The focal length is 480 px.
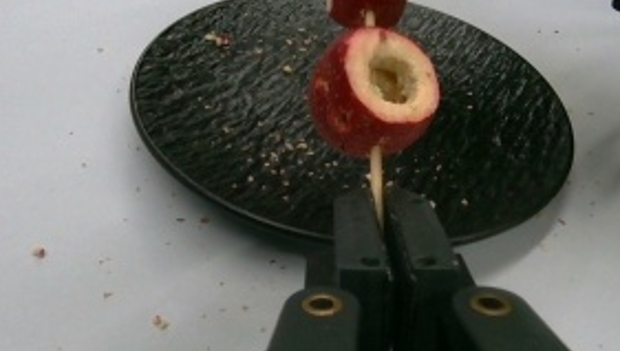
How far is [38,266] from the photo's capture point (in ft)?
0.561

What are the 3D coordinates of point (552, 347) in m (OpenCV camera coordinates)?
(0.031, 0.022, 0.058)

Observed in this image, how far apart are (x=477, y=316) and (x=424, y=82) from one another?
4.8 cm

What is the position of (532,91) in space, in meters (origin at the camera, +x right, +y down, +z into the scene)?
(0.117, -0.044, 0.249)

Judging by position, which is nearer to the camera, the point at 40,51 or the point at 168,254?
the point at 168,254

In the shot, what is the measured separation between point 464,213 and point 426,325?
4.54 inches

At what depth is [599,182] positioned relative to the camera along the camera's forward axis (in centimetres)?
23.0

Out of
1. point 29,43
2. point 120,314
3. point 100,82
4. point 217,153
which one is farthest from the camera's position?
point 29,43

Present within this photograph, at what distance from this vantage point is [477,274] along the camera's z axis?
0.599 ft

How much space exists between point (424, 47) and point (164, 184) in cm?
17.4

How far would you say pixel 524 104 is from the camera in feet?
0.798

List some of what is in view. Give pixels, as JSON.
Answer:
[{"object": "thin wooden skewer", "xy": [376, 173]}]

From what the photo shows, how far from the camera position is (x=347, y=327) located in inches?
2.56

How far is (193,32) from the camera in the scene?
0.858 feet

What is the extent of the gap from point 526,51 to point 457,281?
29.9 centimetres

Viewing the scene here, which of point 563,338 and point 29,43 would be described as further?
point 29,43

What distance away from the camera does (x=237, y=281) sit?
6.78 inches

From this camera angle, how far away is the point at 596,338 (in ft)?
0.542
